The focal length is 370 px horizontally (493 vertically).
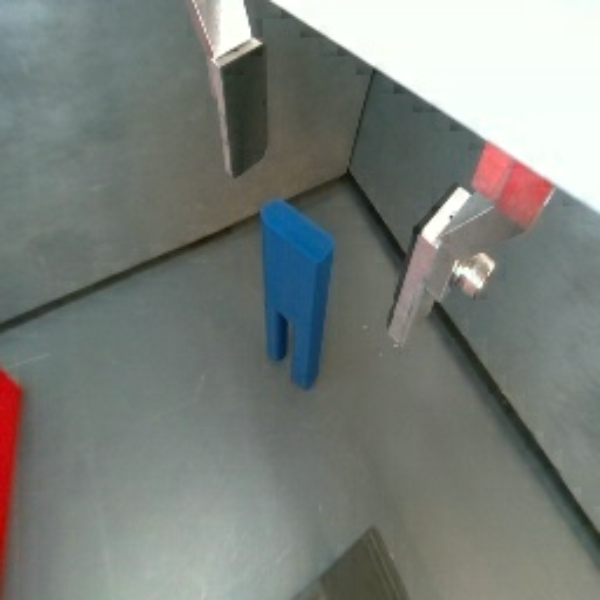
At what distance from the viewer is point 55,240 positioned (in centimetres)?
26.4

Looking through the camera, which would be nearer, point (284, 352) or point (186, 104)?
point (284, 352)

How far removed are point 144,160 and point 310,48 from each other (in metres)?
0.156

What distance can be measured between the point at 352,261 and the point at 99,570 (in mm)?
231

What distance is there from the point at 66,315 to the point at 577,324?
0.347 m

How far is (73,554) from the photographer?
20.3 cm

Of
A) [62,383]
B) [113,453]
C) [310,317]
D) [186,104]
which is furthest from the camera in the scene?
[186,104]

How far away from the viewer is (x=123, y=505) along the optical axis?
0.705ft

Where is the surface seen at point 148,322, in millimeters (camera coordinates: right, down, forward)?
(-107, 11, 273)

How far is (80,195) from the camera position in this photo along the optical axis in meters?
0.266

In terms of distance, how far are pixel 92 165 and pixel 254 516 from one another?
21.6 cm

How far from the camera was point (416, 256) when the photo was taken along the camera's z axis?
106 mm

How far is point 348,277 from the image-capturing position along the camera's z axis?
0.296 m

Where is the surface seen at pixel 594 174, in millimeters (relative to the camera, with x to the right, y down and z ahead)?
(51, -16, 62)

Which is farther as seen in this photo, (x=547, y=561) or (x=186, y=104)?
(x=186, y=104)

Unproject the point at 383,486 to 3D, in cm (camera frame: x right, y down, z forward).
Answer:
(5.5, 8.4, 22.3)

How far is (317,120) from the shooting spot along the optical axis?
322mm

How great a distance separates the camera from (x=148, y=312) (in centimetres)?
27.6

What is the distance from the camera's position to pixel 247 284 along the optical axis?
29.0cm

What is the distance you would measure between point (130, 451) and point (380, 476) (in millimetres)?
157

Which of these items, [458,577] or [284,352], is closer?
[458,577]

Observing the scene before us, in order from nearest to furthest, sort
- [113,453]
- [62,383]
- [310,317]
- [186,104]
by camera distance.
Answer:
1. [310,317]
2. [113,453]
3. [62,383]
4. [186,104]

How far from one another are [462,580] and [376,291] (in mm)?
153
